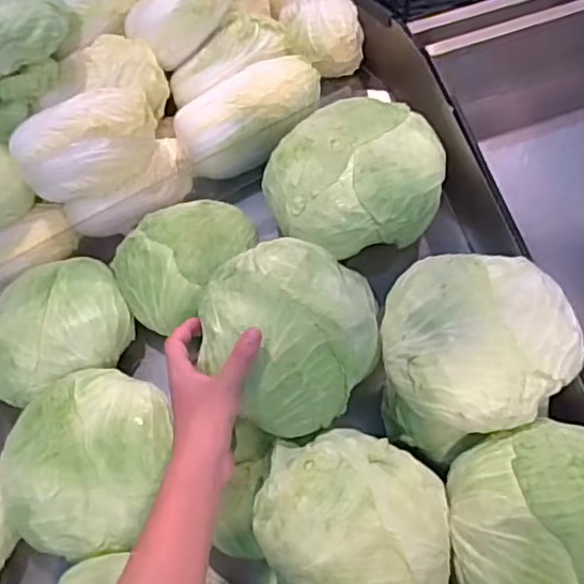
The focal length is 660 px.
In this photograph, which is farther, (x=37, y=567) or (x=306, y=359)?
(x=37, y=567)

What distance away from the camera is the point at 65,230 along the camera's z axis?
34.14 inches

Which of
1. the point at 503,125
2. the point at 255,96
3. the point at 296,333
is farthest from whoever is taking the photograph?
the point at 503,125

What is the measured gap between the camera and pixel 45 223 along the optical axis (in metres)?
0.869

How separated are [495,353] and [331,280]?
0.166 metres

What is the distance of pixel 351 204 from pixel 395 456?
27.5 cm

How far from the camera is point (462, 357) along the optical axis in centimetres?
61.3

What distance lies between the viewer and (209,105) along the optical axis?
2.759 feet

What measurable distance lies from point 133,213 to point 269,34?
30.0cm

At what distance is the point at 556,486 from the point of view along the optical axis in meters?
0.586

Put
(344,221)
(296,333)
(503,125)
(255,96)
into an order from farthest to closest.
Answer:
1. (503,125)
2. (255,96)
3. (344,221)
4. (296,333)

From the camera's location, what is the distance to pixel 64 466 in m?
0.676

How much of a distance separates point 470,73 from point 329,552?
675mm

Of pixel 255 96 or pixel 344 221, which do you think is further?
pixel 255 96

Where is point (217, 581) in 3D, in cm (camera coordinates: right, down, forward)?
(-7.3, 28.3, 62.9)

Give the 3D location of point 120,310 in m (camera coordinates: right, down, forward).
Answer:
(-0.206, 0.023, 0.784)

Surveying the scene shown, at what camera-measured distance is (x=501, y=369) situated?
1.983 feet

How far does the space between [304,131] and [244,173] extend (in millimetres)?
117

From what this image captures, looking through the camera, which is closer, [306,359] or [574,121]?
[306,359]

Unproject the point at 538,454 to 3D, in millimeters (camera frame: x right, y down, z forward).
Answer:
(225, 148, 599)

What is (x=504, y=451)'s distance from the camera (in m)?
0.608

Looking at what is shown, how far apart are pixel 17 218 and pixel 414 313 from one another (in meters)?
0.523

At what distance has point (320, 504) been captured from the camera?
57.2cm
